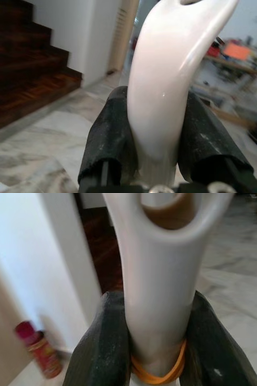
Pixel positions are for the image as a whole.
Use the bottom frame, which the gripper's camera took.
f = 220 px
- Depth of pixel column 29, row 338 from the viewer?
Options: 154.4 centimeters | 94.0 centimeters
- 94.0 centimeters
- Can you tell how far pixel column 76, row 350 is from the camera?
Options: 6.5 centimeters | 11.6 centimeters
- 6.5 centimeters
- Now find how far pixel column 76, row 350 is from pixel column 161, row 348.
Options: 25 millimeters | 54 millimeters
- 25 millimeters
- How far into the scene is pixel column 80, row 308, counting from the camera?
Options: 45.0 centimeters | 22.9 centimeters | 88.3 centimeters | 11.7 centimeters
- 88.3 centimeters
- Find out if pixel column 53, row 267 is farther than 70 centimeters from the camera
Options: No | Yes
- Yes
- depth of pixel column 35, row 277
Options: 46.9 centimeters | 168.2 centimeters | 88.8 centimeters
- 88.8 centimeters
